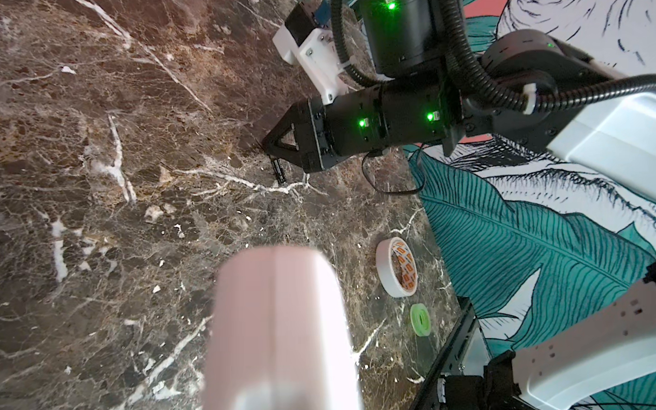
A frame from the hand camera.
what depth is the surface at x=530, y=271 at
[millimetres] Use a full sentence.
The distance between the lens and the surface at x=530, y=271 is 721 millimetres.
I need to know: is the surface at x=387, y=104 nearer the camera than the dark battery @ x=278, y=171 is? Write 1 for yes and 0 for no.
1
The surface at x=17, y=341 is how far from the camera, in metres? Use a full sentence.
Relative to the camera, the surface at x=17, y=341 sits at a depth of 0.164 metres.
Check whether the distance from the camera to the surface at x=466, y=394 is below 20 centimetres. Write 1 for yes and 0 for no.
0
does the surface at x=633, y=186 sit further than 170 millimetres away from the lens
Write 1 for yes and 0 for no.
1
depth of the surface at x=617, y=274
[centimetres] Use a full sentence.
The surface at x=617, y=274 has a depth from the camera of 64.9 centimetres.
